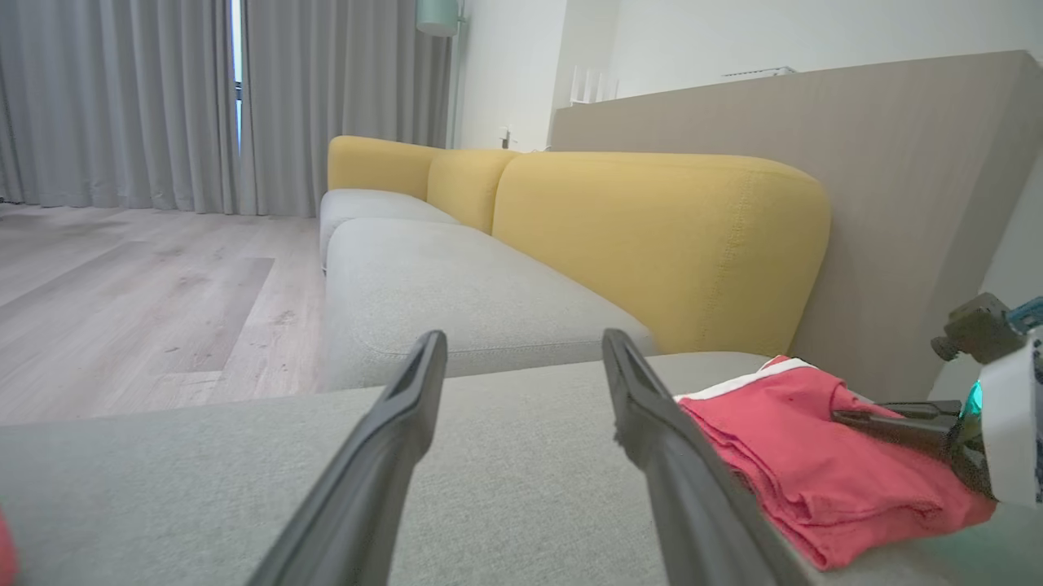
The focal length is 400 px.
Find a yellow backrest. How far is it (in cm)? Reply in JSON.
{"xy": [686, 233], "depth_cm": 75.5}
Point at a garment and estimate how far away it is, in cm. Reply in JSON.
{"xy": [852, 493], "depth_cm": 23.8}
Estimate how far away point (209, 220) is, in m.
2.581
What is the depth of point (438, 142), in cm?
337.5
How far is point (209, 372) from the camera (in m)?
0.989
